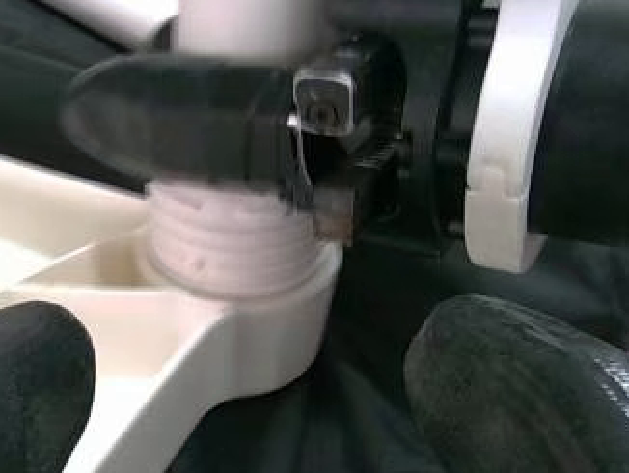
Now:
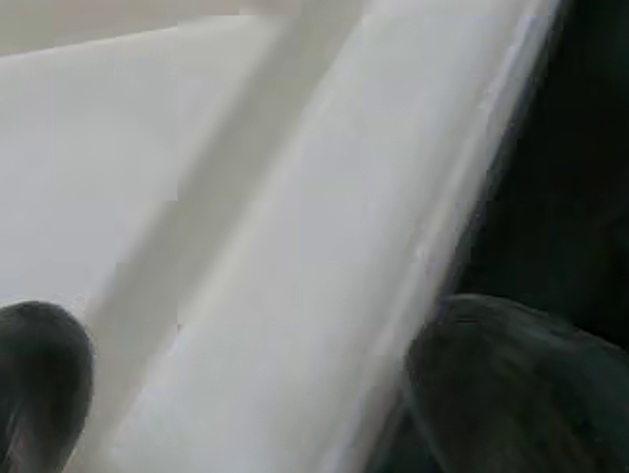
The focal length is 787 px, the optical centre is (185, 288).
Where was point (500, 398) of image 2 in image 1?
on the gripper
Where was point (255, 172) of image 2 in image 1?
out of view
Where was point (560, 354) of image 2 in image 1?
on the gripper
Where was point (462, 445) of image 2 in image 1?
on the gripper
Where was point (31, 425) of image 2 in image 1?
on the gripper
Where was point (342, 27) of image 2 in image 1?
out of view
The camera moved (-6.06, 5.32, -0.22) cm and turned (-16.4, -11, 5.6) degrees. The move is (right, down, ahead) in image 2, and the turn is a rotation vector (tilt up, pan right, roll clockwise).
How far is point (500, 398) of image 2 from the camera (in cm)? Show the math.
Match in image 1: it moves with the camera, so can't triangulate
Depth by eye ≈ 8.0 cm
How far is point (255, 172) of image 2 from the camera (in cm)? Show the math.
Match in image 1: out of view, so can't triangulate
Depth by eye ≈ 16.2 cm
